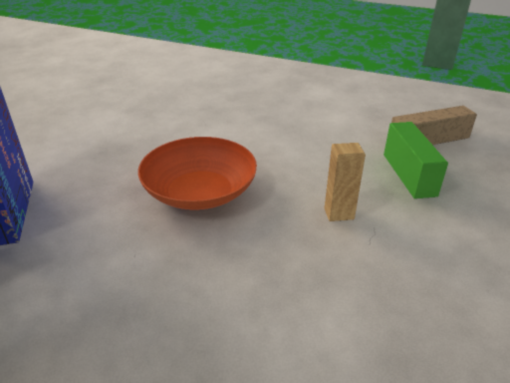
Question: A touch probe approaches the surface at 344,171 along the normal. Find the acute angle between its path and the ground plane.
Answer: roughly 0 degrees

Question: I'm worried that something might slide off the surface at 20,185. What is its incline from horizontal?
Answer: roughly 90 degrees

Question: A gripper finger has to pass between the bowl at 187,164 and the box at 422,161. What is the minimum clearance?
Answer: roughly 11 centimeters

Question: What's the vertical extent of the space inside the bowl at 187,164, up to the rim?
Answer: roughly 2 centimeters

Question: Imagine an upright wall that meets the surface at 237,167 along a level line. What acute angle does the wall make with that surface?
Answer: roughly 48 degrees

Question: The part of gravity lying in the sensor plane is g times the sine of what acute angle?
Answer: roughly 54 degrees

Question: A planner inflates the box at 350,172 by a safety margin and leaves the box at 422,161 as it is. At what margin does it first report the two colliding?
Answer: roughly 5 centimeters

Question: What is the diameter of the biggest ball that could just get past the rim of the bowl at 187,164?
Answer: roughly 8 centimeters

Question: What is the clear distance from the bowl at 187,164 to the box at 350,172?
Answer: roughly 5 centimeters

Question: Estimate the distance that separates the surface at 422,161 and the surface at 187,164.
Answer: roughly 17 centimeters

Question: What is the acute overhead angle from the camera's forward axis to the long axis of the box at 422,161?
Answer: roughly 8 degrees

